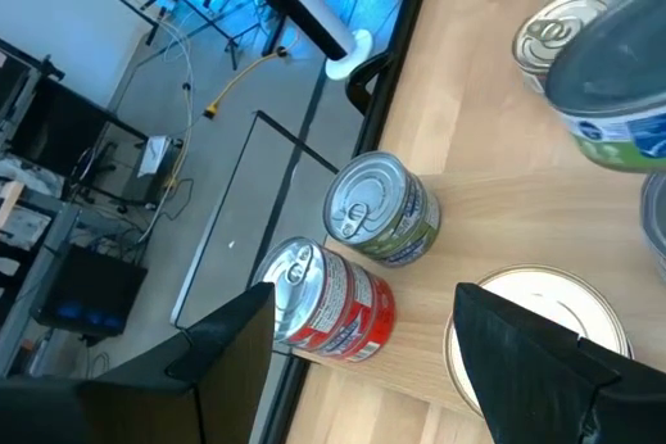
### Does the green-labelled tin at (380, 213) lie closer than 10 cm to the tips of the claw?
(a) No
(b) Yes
a

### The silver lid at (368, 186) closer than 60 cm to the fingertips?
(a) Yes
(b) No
a

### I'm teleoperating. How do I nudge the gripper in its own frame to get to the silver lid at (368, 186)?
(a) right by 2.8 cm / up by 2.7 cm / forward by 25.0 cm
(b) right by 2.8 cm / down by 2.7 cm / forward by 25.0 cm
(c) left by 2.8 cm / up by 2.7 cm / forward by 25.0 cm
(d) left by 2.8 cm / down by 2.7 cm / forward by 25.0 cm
b

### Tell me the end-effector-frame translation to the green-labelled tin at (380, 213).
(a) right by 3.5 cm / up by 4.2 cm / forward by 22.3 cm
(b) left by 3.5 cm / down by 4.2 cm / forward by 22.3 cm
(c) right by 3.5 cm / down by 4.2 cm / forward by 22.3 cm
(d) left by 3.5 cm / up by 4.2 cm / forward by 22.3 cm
c

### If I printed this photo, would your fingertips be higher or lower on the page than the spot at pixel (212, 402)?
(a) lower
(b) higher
b

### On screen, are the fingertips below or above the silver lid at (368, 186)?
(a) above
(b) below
b

